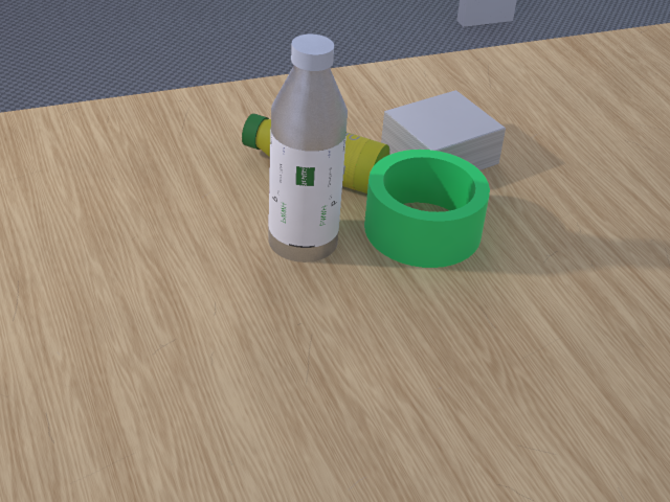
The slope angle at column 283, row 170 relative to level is 90 degrees.
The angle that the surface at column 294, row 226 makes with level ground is 90 degrees.
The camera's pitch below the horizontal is 40 degrees.
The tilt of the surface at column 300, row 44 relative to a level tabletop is 1 degree.
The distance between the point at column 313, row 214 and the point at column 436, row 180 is 5.4 inches.
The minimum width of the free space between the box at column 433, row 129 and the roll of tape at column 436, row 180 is 0.4 inches.
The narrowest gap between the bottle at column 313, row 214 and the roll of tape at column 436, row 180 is 1.0 inches.
